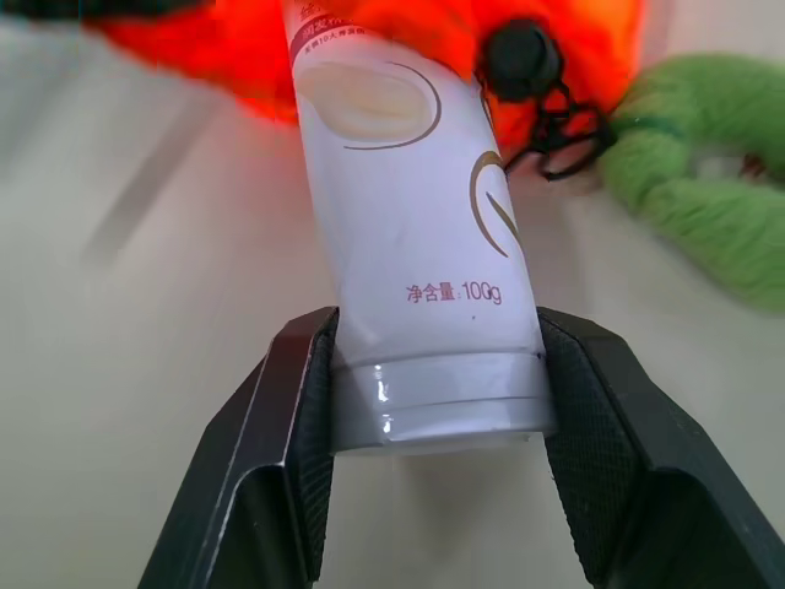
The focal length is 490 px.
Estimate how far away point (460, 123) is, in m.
0.10
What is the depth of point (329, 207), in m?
0.10
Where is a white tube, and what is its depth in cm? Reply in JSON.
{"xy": [439, 367], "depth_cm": 7.7}
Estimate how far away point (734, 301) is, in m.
0.11
